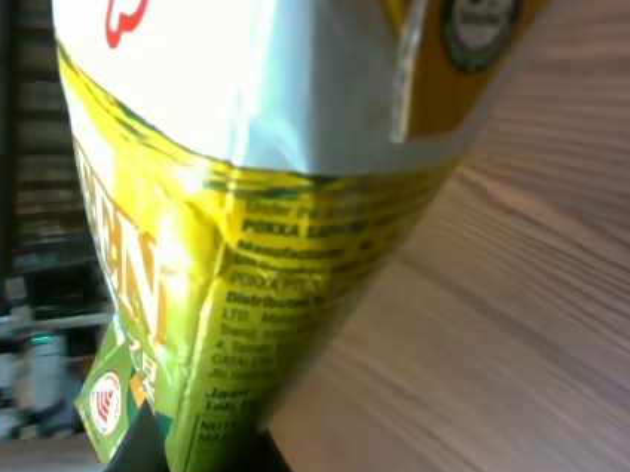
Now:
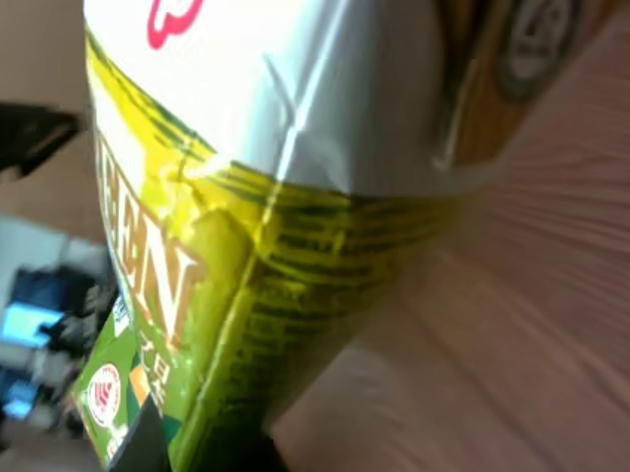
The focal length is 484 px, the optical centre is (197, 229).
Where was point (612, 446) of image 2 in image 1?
[510, 248]
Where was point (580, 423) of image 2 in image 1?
[478, 238]
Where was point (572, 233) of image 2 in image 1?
hidden
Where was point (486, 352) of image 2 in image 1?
hidden
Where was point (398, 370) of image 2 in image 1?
hidden
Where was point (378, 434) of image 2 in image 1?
hidden
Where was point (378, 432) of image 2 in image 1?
hidden
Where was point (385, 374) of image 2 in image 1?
hidden
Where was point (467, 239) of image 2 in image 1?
hidden
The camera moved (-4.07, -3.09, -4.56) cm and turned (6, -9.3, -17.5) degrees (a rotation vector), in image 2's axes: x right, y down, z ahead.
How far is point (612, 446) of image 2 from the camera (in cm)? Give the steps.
In image 1: (510, 248)
Lens distortion: small
Without the rotation = (510, 248) rotated by (-6, 9.3, 17.5) degrees = (610, 426)
Shift in y = 426 − 446 = -20 px
Pixels from centre = 426 − 229 = 197 px
Depth = (focal length × move down − pixels from centre × move ahead) / shift = (484 × (-3.09) − 197 × (-4.56)) / (-20) = (-1495.56 − (-898.32)) / (-20) = -597.24 / (-20) = 29.9 cm
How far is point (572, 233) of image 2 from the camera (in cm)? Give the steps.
In image 1: hidden, so can't triangulate
Depth ≈ 36.1 cm
